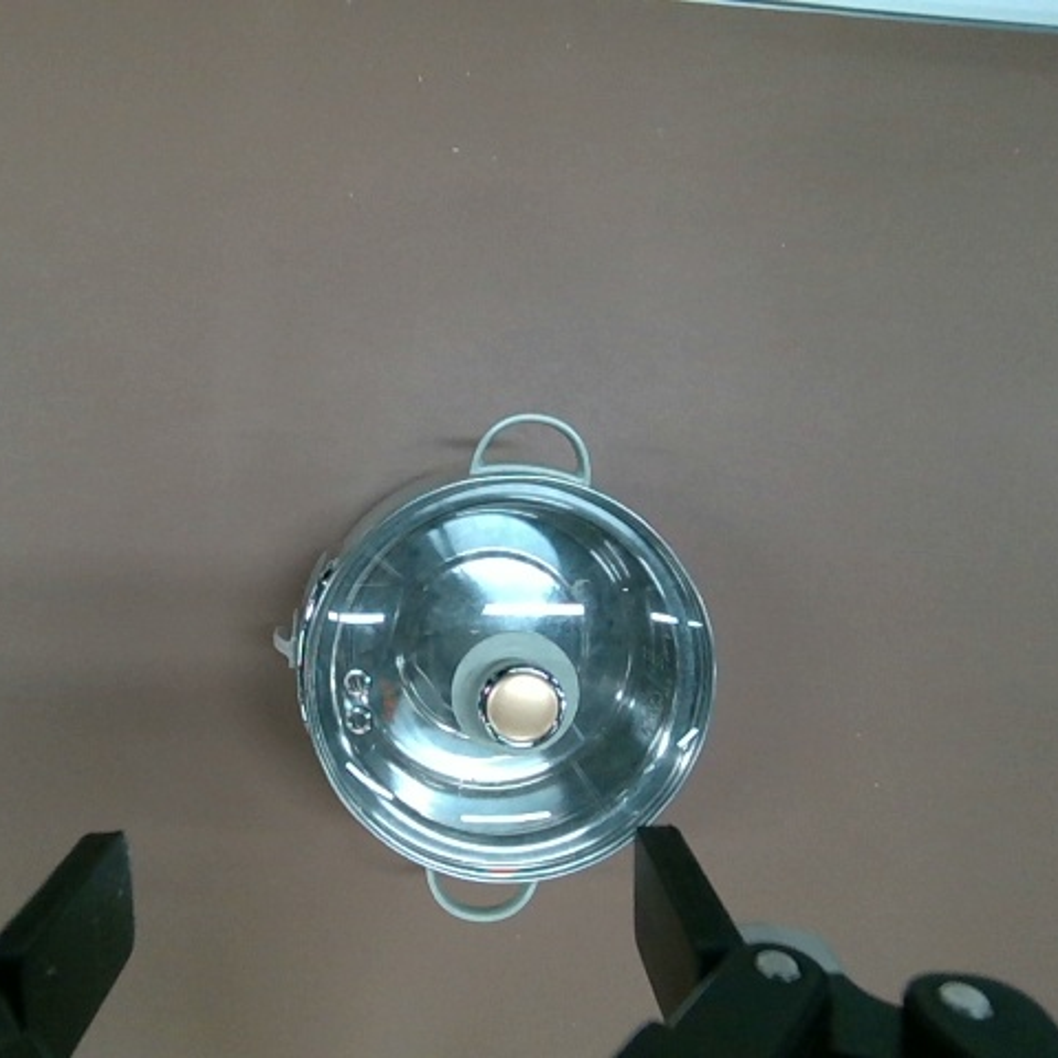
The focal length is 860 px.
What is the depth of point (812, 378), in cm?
62.8
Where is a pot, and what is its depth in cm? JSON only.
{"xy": [505, 686], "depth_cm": 44.8}
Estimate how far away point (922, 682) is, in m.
0.646
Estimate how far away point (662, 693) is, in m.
0.530
